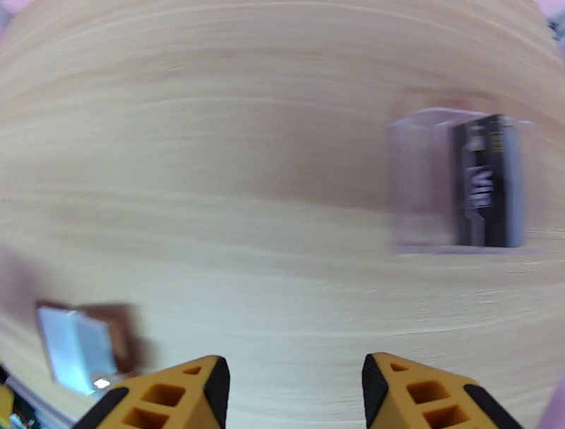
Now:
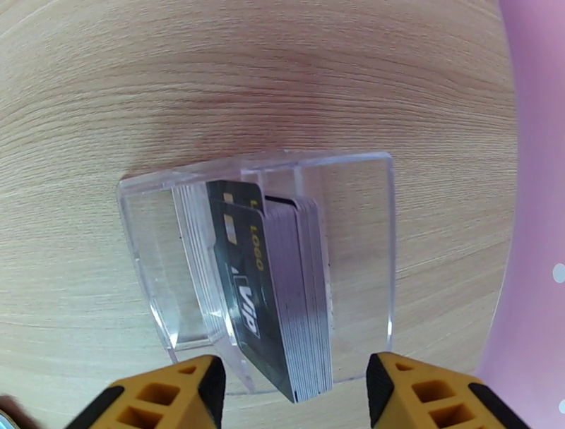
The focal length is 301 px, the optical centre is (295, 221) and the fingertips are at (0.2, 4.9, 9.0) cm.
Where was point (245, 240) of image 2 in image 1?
[489, 142]
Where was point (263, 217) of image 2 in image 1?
[505, 125]
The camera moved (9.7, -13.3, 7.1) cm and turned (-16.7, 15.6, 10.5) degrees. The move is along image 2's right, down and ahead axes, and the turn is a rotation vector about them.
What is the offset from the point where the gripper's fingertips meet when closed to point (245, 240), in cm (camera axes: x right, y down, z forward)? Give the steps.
Same point in image 1: (489, 142)
Lens distortion: too large to triangulate
Depth ~ 10.2 cm
Right of the camera = (x - centre x) * depth / focal length = (245 - 295) * 10.2 / 301 = -1.7 cm
Down from the camera = (y - centre y) * depth / focal length = (240 - 221) * 10.2 / 301 = 0.6 cm
From the fingertips = (right, down, depth) - fingertips = (-1.7, 0.6, 10.2) - (0.2, 4.9, 9.0) = (-1.9, -4.3, 1.2) cm
If I closed now, would that point be between the fingertips? no
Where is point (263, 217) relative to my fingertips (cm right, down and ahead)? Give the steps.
Same point in image 1: (505, 125)
Lens distortion: too large to triangulate
Depth ~ 8.8 cm
Right of the camera = (x - centre x) * depth / focal length = (263 - 295) * 8.8 / 301 = -0.9 cm
Down from the camera = (y - centre y) * depth / focal length = (217 - 221) * 8.8 / 301 = -0.1 cm
From the fingertips = (right, down, depth) - fingertips = (-0.9, -0.1, 8.8) - (0.2, 4.9, 9.0) = (-1.1, -5.0, -0.2) cm
If I closed now, would that point be between the fingertips? no
